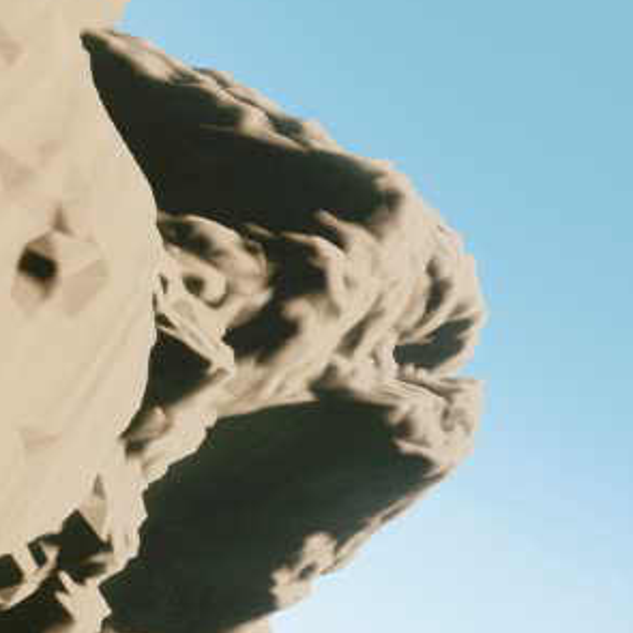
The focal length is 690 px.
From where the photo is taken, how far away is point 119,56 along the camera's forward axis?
1195 inches

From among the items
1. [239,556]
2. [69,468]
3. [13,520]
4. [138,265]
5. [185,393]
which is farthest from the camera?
[239,556]

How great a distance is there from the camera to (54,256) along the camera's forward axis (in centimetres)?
1241

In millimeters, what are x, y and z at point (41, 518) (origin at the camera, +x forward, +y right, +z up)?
(12383, -4605, -3497)

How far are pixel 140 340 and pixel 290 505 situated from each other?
25022 mm

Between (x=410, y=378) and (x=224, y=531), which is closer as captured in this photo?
(x=224, y=531)

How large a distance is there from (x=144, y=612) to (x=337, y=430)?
13.9 metres

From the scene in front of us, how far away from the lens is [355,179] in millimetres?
31859

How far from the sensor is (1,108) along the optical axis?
37.4 feet

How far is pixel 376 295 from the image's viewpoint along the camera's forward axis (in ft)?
109

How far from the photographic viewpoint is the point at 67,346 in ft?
41.7

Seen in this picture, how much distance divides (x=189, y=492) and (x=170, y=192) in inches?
611

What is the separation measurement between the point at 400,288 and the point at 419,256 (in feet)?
8.29

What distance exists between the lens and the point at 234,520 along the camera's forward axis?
37075 millimetres

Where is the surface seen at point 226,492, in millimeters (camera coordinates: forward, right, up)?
(35932, -4393, -9140)

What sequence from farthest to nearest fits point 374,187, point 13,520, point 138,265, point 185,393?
point 374,187 > point 185,393 > point 138,265 > point 13,520

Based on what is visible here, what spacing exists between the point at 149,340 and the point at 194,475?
21125 millimetres

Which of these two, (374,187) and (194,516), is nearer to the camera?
(374,187)

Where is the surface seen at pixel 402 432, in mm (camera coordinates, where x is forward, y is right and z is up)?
(36567, 4825, -6319)

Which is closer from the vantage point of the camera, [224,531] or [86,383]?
[86,383]

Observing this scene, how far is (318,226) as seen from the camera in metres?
30.5

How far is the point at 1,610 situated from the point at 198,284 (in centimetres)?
1174

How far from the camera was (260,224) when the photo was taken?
1145 inches
